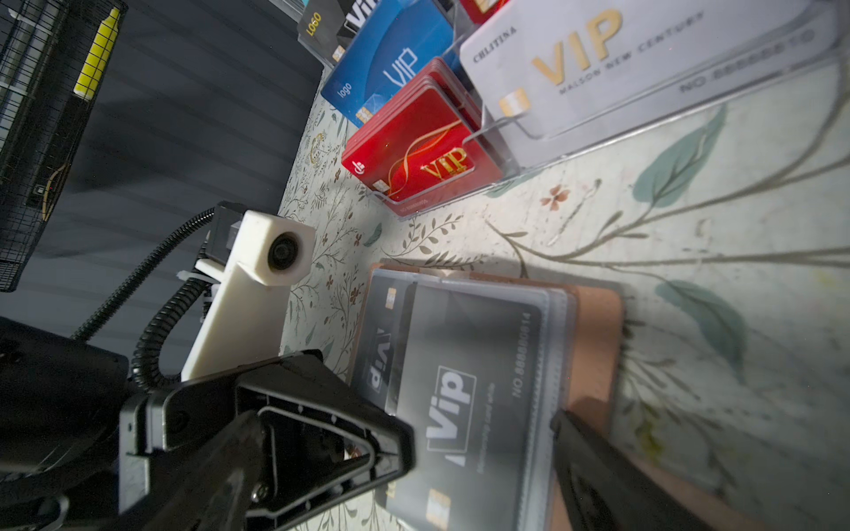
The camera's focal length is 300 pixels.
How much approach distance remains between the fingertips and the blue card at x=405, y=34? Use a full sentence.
Moving straight along its axis, the tool tip reaches the level of the blue card at x=405, y=34 after 10.4 centimeters.
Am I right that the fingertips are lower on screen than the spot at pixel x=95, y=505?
No.
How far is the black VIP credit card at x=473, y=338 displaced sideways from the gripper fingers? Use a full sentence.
To be in line with the black VIP credit card at x=473, y=338, the fingertips should slide 2.7 centimeters right.
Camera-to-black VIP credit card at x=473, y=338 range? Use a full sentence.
The scene depth at the black VIP credit card at x=473, y=338 is 11.9 centimeters.
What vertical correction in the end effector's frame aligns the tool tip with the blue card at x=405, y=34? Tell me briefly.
Move 11.2 centimeters up.
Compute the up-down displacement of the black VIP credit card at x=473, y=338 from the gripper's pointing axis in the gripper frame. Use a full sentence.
To line the gripper up with the black VIP credit card at x=473, y=338 in its own frame, it must move 0.8 centimeters up.
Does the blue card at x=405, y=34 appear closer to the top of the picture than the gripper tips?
Yes.
